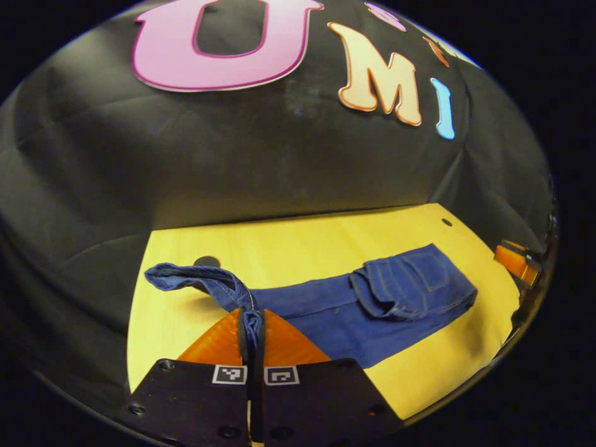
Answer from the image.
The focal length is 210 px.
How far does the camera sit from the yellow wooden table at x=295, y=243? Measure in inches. 17.2 inches
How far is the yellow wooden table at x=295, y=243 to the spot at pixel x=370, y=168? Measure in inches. 11.3 inches
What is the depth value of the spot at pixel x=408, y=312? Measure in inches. 10.3 inches
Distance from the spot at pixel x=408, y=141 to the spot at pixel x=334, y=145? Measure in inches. 10.7 inches
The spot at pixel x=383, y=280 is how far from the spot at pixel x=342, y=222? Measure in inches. 9.5 inches
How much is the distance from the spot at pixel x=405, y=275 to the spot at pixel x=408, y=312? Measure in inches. 3.8 inches
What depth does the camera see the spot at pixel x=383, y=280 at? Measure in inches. 12.9 inches
